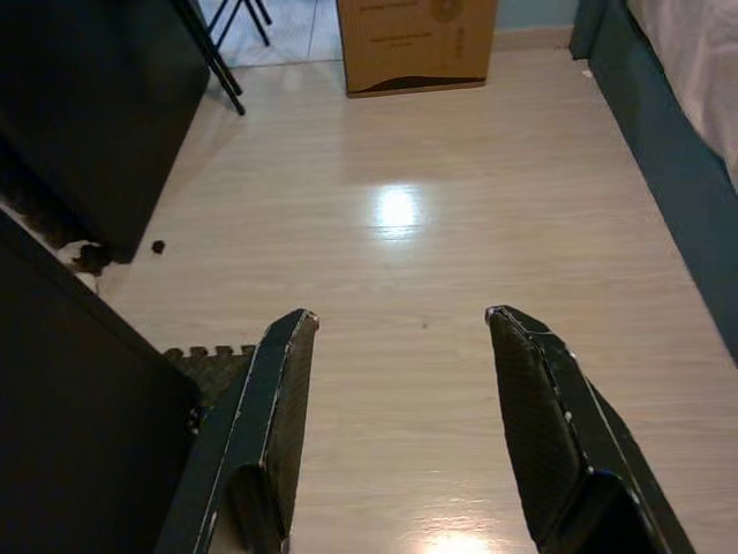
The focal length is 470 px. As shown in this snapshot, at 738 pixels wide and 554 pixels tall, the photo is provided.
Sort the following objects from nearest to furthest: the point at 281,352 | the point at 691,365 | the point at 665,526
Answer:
1. the point at 665,526
2. the point at 281,352
3. the point at 691,365

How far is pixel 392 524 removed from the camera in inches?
30.66

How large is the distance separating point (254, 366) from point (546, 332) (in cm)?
5.4

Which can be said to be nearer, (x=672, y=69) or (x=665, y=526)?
(x=665, y=526)

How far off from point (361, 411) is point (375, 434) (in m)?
0.050

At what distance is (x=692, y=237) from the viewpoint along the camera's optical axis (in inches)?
38.72

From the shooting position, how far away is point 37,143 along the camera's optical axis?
86.8 cm

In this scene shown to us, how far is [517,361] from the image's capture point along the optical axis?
3.67 inches

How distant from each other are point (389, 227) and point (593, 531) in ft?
3.514

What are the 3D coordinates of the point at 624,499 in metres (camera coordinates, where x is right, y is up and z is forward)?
(0.034, -0.029, 0.064)

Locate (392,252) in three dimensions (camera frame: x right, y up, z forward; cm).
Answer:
(4.5, 6.4, 108.3)

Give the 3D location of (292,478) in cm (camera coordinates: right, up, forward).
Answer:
(-1.4, -3.5, 8.4)

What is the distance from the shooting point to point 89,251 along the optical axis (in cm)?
107.2

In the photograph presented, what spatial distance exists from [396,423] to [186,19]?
1.120m

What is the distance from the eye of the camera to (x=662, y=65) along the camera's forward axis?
3.344 feet

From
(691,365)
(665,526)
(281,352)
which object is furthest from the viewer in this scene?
(691,365)

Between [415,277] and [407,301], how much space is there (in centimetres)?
6.5

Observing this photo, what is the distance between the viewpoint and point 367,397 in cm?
89.7

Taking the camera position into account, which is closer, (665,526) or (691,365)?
(665,526)

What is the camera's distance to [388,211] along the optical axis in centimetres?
116.0

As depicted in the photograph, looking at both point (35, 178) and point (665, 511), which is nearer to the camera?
point (665, 511)

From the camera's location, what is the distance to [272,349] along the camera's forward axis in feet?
0.285

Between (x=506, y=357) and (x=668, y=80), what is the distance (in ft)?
3.825
